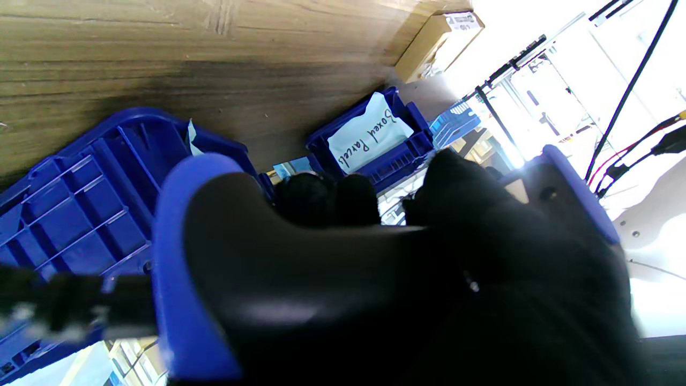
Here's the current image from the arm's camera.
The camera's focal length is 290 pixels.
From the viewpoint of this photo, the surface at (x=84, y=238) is 201 mm away.
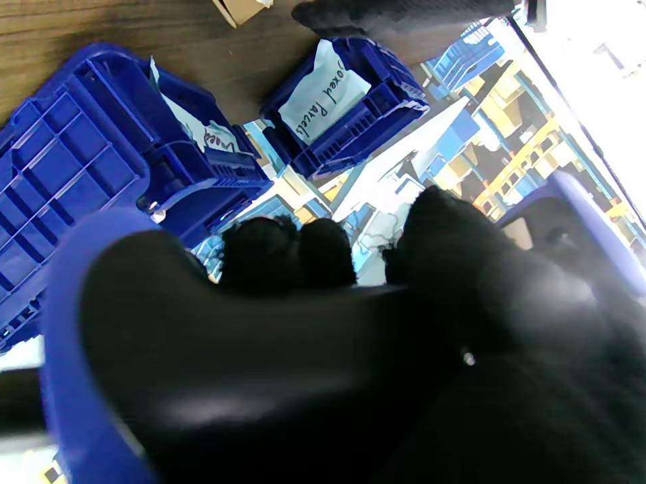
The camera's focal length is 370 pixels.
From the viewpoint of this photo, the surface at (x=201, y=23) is 348 mm away.
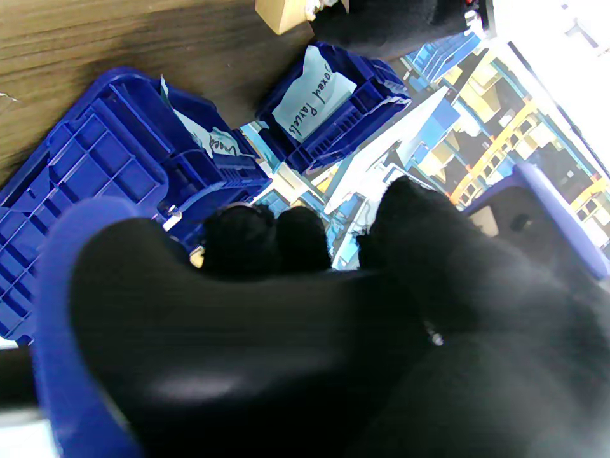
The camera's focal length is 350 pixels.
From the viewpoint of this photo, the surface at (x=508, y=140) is 1081 mm away.
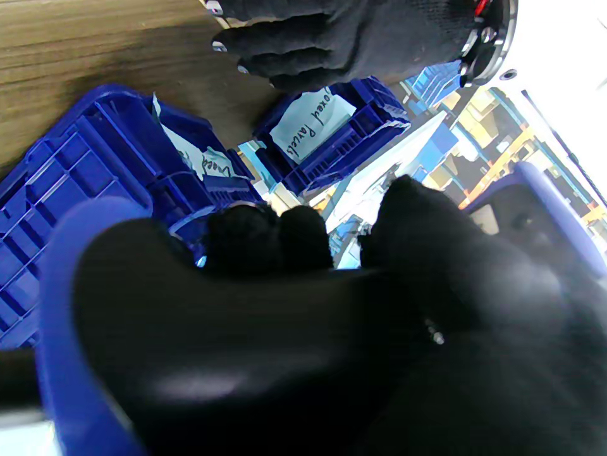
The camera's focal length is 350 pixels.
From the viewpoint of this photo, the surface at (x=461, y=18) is 238 mm away.
